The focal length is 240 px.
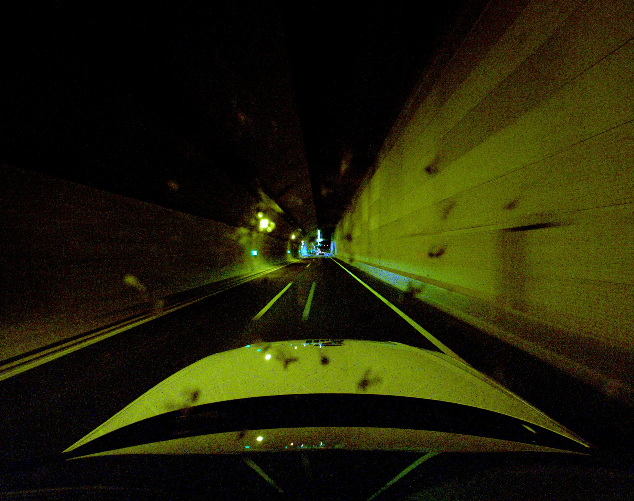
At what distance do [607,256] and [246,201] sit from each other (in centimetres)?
1414

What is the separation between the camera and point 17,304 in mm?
4225

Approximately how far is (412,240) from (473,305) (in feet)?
18.5

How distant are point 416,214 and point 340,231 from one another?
135 ft

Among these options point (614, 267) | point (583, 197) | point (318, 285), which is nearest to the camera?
point (614, 267)

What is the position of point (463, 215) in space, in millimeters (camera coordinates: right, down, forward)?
(3866, -907, 6476)

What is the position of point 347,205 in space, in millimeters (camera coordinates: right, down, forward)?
(3804, -6247, 34530)

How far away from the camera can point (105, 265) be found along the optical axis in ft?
19.9

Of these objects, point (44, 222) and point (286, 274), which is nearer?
point (44, 222)

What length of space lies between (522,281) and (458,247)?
2.01 m

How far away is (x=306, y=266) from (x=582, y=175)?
69.0 feet

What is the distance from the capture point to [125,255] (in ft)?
22.1

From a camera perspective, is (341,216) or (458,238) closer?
(458,238)

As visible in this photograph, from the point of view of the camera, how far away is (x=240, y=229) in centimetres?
1552

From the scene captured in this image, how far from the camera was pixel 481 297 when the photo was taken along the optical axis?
18.6ft

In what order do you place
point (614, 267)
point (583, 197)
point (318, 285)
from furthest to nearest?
point (318, 285) → point (583, 197) → point (614, 267)

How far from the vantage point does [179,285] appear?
8857 mm

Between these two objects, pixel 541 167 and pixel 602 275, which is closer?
pixel 602 275

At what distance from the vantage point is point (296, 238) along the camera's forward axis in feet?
147

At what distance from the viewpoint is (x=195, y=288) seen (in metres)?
9.67

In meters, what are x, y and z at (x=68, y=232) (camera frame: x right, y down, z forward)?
(-5.57, -0.36, 5.23)

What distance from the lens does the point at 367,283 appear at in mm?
10975

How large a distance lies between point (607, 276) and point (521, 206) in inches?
72.3
